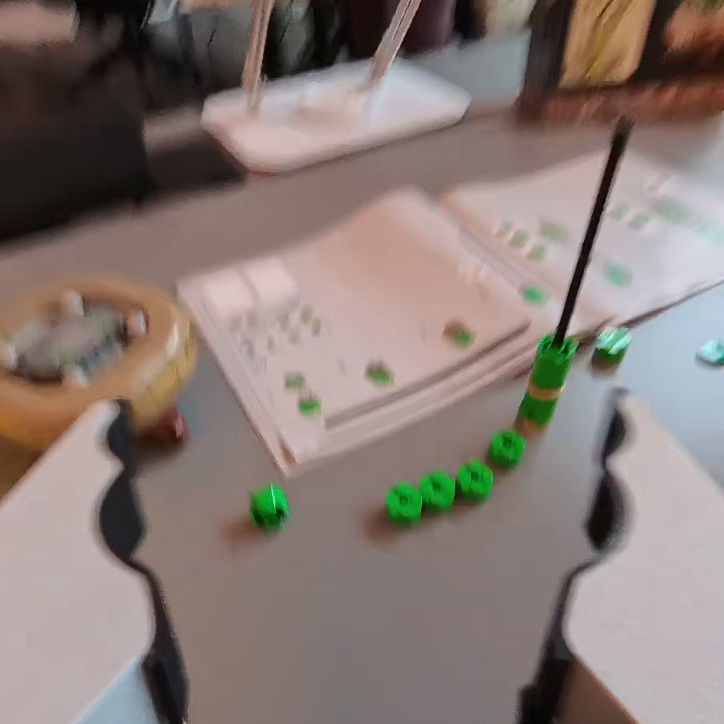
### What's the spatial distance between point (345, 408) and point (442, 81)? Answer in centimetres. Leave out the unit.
49.9

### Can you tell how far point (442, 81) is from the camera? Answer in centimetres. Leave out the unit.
66.8

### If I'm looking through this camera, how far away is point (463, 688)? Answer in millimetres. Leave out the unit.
190

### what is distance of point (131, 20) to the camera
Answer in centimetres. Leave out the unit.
236.7

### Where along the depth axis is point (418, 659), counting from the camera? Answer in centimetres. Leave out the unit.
19.9

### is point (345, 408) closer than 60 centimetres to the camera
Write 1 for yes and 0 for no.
1

